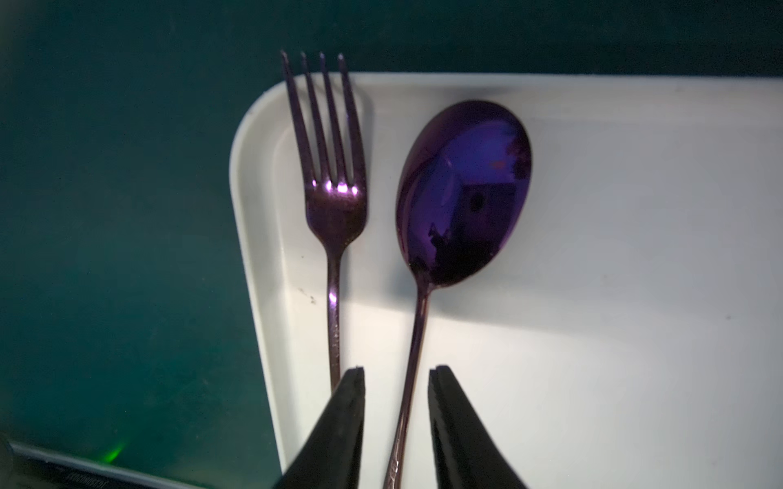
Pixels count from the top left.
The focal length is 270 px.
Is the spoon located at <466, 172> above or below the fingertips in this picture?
Above.
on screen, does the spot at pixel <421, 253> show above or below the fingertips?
Above.
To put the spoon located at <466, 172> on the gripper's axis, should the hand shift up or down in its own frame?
Up.
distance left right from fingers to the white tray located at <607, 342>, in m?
Right: 0.08 m.
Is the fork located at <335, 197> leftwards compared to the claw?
Yes.
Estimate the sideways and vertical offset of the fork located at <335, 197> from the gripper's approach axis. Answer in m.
Left: 0.02 m, up: 0.06 m.
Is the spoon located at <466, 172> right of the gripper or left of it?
Right.
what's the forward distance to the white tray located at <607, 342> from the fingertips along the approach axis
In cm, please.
About 2 cm.
